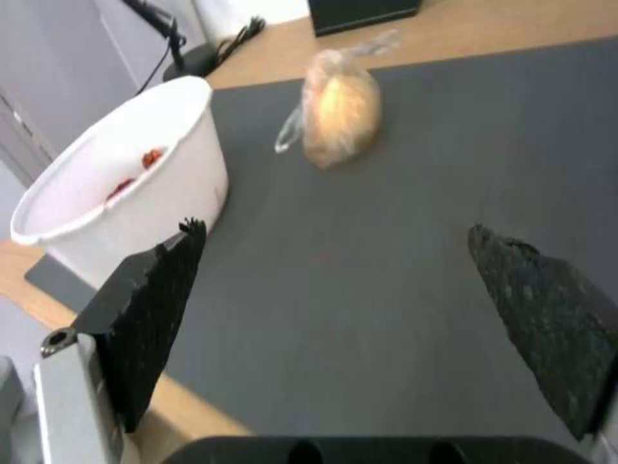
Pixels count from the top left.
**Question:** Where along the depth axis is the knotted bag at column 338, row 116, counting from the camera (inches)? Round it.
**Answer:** 13

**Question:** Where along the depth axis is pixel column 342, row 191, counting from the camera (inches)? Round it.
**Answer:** 13

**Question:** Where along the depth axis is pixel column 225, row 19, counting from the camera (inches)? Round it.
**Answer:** 34

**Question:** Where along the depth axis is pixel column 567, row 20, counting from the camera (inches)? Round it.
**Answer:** 15

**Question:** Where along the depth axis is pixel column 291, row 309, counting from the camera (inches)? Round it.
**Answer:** 11

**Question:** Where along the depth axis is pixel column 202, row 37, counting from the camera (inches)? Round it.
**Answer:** 36

